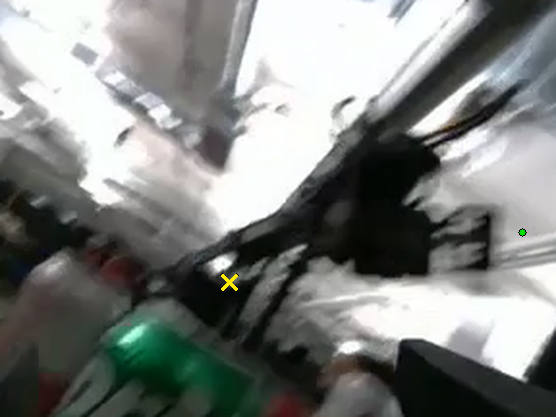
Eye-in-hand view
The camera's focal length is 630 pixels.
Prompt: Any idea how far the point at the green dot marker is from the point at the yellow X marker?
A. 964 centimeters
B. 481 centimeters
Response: B

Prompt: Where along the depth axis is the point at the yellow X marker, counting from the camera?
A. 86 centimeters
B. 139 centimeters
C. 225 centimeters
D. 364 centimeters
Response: A

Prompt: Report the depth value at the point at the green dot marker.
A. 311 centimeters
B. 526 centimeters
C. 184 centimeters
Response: B

